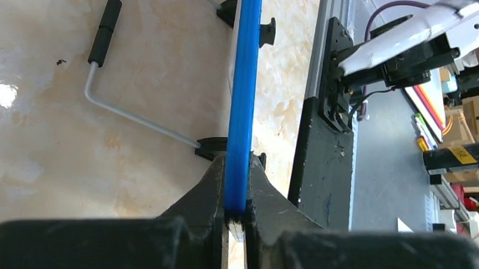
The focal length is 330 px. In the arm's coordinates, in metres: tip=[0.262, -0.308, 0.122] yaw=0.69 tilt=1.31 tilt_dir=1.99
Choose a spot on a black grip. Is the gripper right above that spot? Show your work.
Black grip: at (104, 37)
Where the gripper would land: (126, 185)
Offset right in the picture ≈ -0.033 m
Offset up in the picture ≈ 0.098 m
Picture right, in the arm's axes = (cos(yaw), sin(yaw)) = (cos(0.69), sin(0.69)) = (0.771, 0.637)
Picture up, in the arm's axes = (-sin(yaw), cos(yaw)) = (-0.637, 0.771)
Move = offset right · picture right + offset up · picture up = -0.033 · (0.771, 0.637) + 0.098 · (-0.637, 0.771) = (-0.088, 0.055) m
New position = tip + move = (0.262, -0.308) + (-0.088, 0.055) = (0.174, -0.253) m
Distance to move = √((-0.088)² + 0.055²) = 0.104 m
Lined up (within 0.02 m)? 0.104 ≥ 0.02, so no
